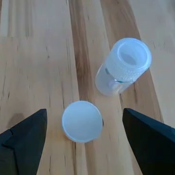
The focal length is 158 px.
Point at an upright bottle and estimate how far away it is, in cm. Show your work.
Pixel: (82, 121)
Endpoints: (61, 121), (103, 121)
Size in pixels = 103 - 61 = 42 px
Physical size ~ 2.6 cm
Distance from the camera = focal length * physical size / size in pixels = 158 * 2.6 / 42 = 9.8 cm
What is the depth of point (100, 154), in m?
0.151
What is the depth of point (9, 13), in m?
0.200
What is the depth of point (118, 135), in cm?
15.9
